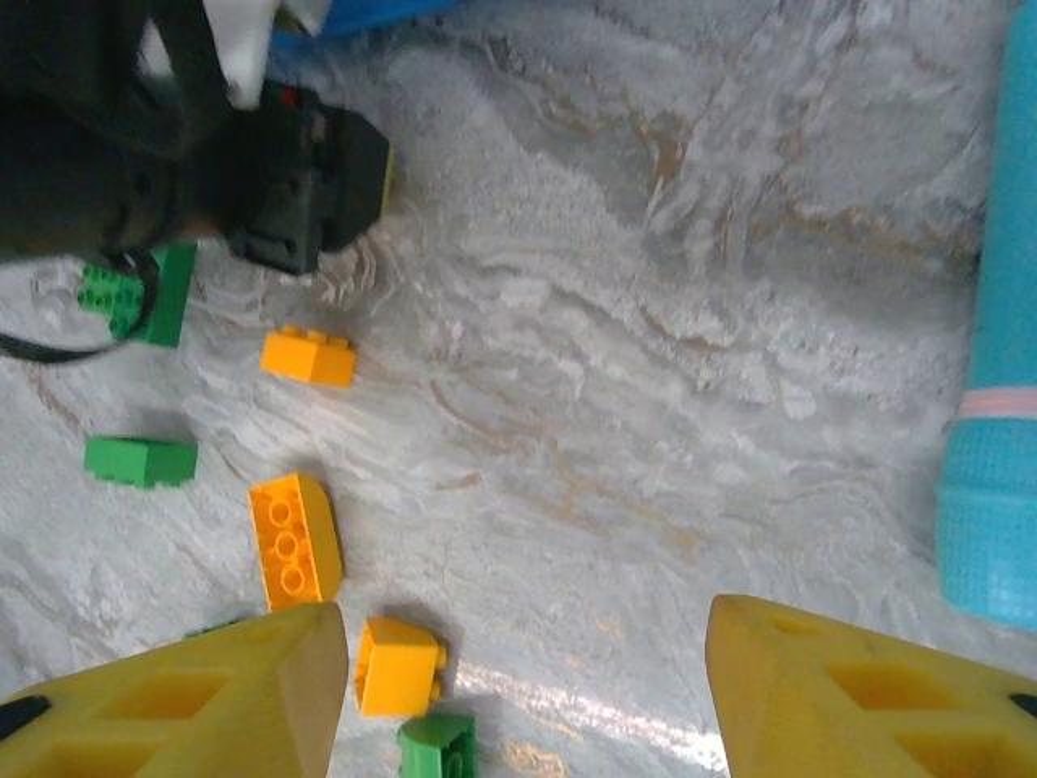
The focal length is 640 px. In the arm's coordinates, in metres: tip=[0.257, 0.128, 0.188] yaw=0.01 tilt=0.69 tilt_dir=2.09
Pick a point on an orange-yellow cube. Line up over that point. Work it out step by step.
Orange-yellow cube: pixel (401, 655)
Where the gripper would land: (688, 534)
Offset right in the picture ≈ -0.120 m
Offset up in the picture ≈ -0.051 m
Picture right, in the arm's axes = (cos(yaw), sin(yaw)) = (cos(0.01), sin(0.01)) = (1.000, 0.010)
Picture up, in the arm's axes = (-sin(yaw), cos(yaw)) = (-0.010, 1.000)
Move = offset right × picture right + offset up × picture up = -0.120 × (1.000, 0.010) + (-0.051) × (-0.010, 1.000) = (-0.119, -0.052) m
New position = tip + move = (0.257, 0.128) + (-0.119, -0.052) = (0.138, 0.076) m
Distance to move = √((-0.119)² + (-0.052)²) = 0.130 m
Lined up already (within 0.02 m)? 0.130 ≥ 0.02, so no
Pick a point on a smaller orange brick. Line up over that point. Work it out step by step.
Smaller orange brick: pixel (303, 355)
Where the gripper would land: (688, 534)
Offset right in the picture ≈ -0.165 m
Offset up in the picture ≈ 0.082 m
Picture right, in the arm's axes = (cos(yaw), sin(yaw)) = (cos(0.01), sin(0.01)) = (1.000, 0.010)
Picture up, in the arm's axes = (-sin(yaw), cos(yaw)) = (-0.010, 1.000)
Move = offset right × picture right + offset up × picture up = -0.165 × (1.000, 0.010) + 0.082 × (-0.010, 1.000) = (-0.166, 0.080) m
New position = tip + move = (0.257, 0.128) + (-0.166, 0.080) = (0.091, 0.208) m
Distance to move = √((-0.166)² + 0.080²) = 0.184 m
Lined up already (within 0.02 m)? 0.184 ≥ 0.02, so no
